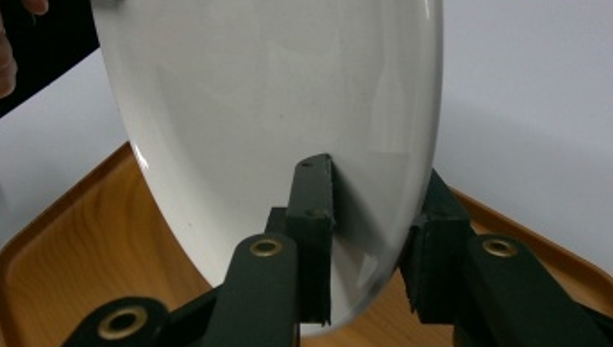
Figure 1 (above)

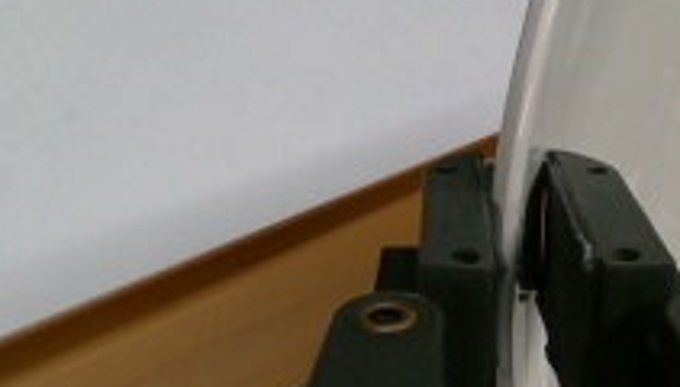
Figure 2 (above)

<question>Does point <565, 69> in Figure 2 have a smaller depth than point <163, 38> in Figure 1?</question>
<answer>Yes</answer>
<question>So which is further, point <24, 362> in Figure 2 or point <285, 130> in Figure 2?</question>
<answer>point <285, 130> in Figure 2</answer>
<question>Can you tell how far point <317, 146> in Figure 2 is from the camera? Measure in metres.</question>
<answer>0.334</answer>
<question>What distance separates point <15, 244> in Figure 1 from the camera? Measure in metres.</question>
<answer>0.342</answer>
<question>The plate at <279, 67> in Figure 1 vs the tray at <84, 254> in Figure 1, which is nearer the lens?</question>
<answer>plate</answer>
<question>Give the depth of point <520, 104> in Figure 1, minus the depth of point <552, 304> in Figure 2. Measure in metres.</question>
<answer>0.181</answer>
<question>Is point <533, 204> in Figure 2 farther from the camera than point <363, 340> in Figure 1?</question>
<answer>No</answer>
